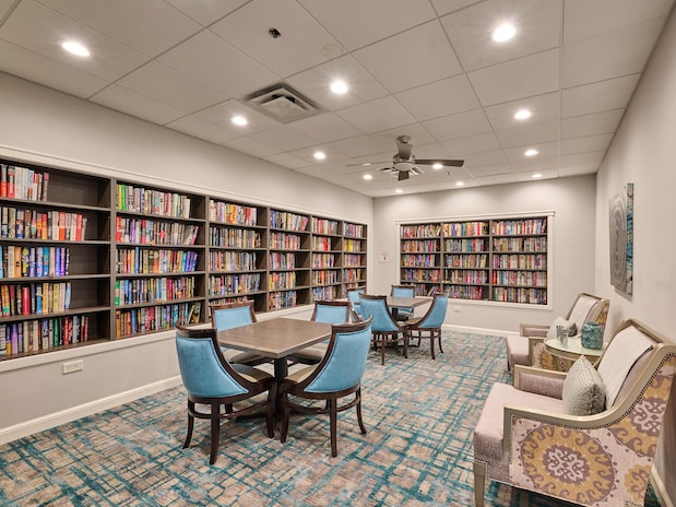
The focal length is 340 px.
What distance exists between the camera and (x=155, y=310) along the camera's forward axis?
3.71 meters

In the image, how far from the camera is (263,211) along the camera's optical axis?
4.97m

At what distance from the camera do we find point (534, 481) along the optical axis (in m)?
1.75

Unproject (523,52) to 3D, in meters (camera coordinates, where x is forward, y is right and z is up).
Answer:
(2.29, 1.24, 1.34)

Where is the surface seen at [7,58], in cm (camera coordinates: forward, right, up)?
(245, -236, 139)

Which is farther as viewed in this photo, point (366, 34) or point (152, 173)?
point (152, 173)

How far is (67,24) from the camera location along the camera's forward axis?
209 centimetres

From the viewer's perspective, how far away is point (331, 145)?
4212 mm

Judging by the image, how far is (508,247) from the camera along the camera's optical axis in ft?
20.6

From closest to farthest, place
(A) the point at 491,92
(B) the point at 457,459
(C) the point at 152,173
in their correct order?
1. (B) the point at 457,459
2. (A) the point at 491,92
3. (C) the point at 152,173

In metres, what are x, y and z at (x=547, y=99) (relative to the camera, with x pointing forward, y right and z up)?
(2.96, 1.82, 1.33)

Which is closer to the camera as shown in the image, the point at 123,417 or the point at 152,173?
the point at 123,417

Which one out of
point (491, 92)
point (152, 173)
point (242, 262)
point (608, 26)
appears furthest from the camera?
point (242, 262)

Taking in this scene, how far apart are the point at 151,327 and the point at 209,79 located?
2.57 metres

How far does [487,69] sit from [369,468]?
9.60 feet

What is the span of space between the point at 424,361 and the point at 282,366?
2.46 m

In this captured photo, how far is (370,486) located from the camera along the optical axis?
2088 mm

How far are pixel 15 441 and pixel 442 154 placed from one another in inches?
201

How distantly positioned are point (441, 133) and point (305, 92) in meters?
1.68

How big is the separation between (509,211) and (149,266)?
5832mm

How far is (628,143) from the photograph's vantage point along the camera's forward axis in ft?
10.0

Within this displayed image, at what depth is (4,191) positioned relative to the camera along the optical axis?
266 cm

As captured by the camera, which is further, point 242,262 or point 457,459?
point 242,262
